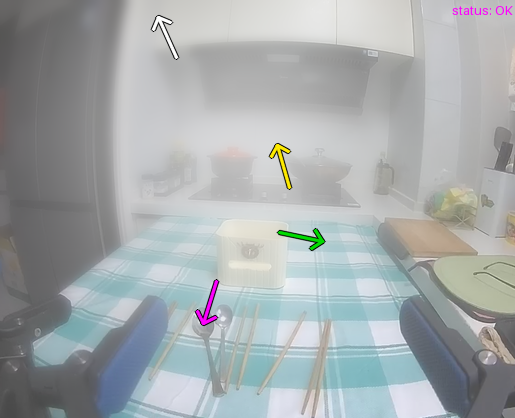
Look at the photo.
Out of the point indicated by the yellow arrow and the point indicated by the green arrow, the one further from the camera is the point indicated by the yellow arrow.
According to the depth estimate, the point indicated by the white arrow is 113 centimetres from the camera.
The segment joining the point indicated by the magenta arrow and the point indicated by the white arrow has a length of 142 centimetres.
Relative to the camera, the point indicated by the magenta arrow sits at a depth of 48 centimetres.
